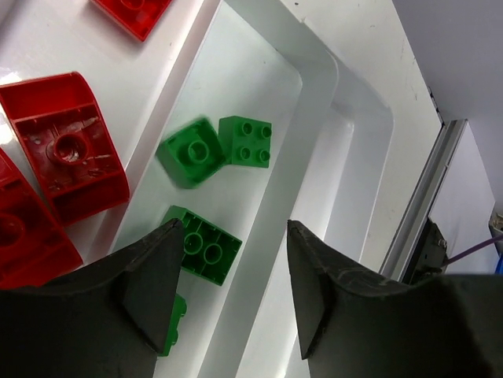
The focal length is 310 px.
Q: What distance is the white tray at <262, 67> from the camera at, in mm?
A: 231
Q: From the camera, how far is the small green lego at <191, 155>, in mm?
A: 182
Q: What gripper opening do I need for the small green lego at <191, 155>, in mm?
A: 37
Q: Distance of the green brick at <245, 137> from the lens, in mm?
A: 203
